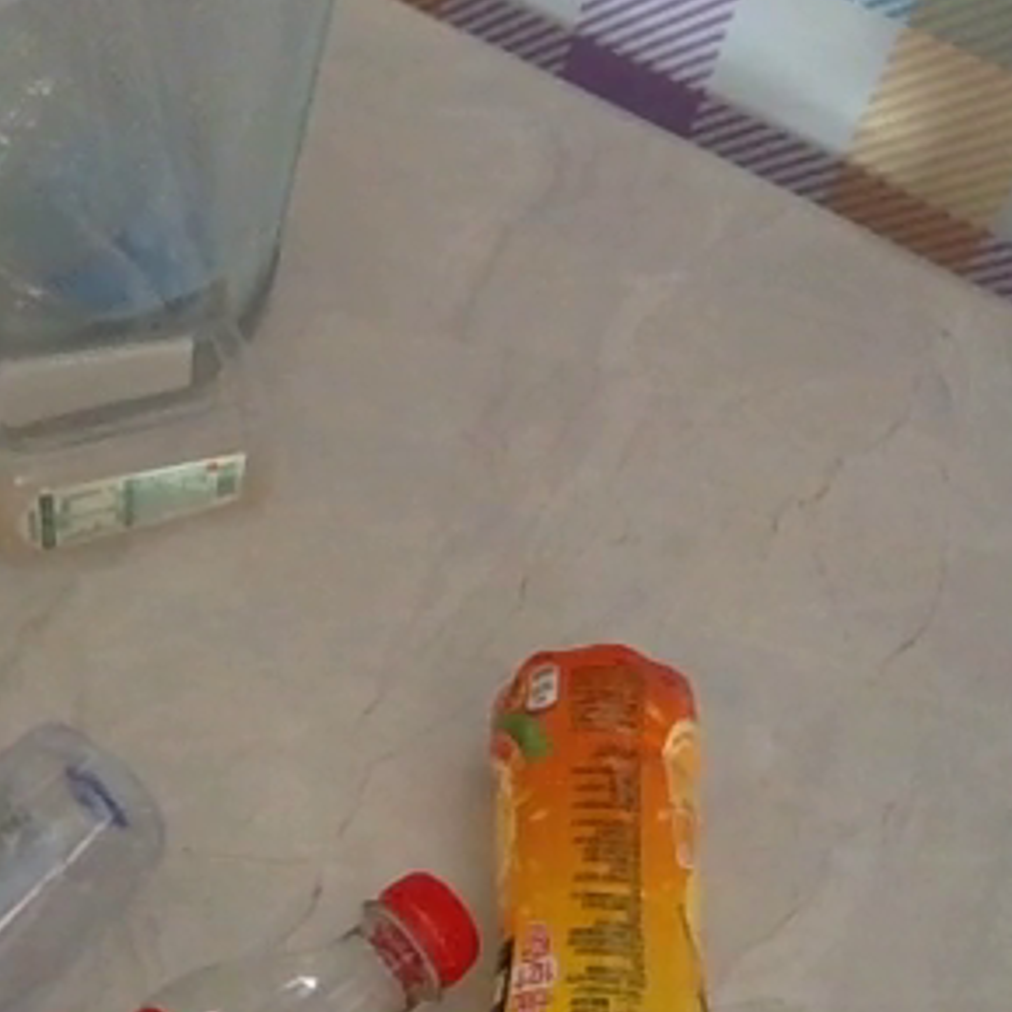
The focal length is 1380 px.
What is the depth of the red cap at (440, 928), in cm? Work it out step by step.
Physical size ≈ 2.9 cm
Endpoints: (403, 878), (471, 968)
Size in the image = √((471 - 403)² + (968 - 878)²) = 113 px
Depth = focal length × physical size / size in the image = 1380 × 2.9 / 113 = 35.4 cm
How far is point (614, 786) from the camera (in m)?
0.382
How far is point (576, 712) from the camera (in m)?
0.398
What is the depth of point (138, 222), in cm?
47.2
